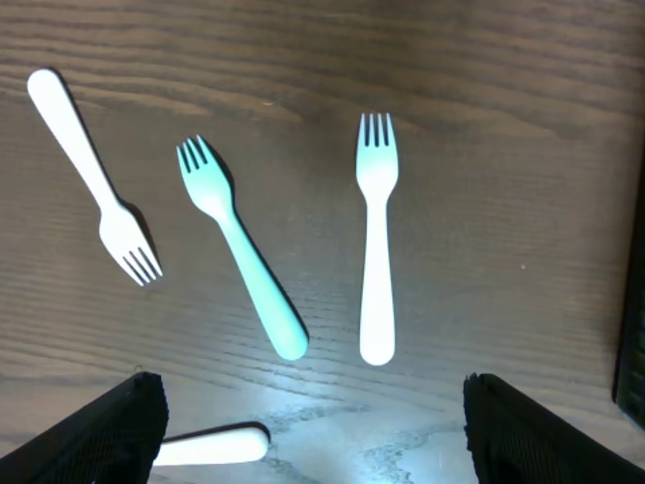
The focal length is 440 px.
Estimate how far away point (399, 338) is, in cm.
28.3
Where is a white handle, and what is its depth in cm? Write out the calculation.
Pixel: (47, 92)
Edge pixels: (37, 70), (105, 206)
Span in the image = √((105 − 37)² + (206 − 70)²) = 152 px
Real span ≈ 10.2 cm
Distance = focal length × real span ÷ span in the image = 440 × 10.2 ÷ 152 = 29.5 cm
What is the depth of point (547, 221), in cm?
27.5
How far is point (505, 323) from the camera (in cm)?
27.8
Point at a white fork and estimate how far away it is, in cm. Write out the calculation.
Pixel: (122, 235)
Edge pixels: (39, 70), (146, 283)
Span in the image = √((146 − 39)² + (283 − 70)²) = 238 px
Real span ≈ 15.9 cm
Distance = focal length × real span ÷ span in the image = 440 × 15.9 ÷ 238 = 29.4 cm
